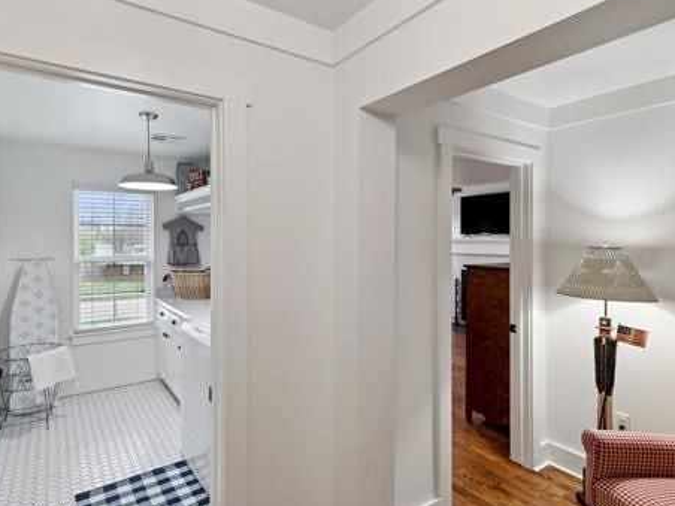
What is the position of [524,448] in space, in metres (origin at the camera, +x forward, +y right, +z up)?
(2.80, 1.25, -1.31)

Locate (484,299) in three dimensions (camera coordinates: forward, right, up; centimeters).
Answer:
(328, 116, -37)

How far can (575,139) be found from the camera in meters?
2.70

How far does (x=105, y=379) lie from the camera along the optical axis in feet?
13.2

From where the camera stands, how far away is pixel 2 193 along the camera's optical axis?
353 cm

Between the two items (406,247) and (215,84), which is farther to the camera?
(406,247)

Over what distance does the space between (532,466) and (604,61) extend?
2496 millimetres

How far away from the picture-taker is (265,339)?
1599 millimetres

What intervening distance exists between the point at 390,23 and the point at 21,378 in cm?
408

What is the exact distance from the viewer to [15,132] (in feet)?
10.7

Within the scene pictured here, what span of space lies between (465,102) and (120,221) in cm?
367

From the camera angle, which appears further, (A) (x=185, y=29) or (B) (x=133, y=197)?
(B) (x=133, y=197)

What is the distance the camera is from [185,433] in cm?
277

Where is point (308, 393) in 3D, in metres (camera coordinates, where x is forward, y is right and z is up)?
(1.73, -0.13, -0.60)

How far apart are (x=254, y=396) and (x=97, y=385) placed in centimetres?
329

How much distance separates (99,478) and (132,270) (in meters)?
2.27

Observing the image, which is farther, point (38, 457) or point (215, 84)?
point (38, 457)

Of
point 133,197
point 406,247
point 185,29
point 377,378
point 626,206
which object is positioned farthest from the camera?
point 133,197

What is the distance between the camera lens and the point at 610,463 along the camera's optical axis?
5.92ft

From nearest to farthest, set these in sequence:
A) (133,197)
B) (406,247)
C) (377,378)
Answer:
(377,378), (406,247), (133,197)

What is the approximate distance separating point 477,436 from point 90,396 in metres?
3.58

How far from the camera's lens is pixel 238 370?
1518 mm

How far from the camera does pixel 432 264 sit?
220 cm
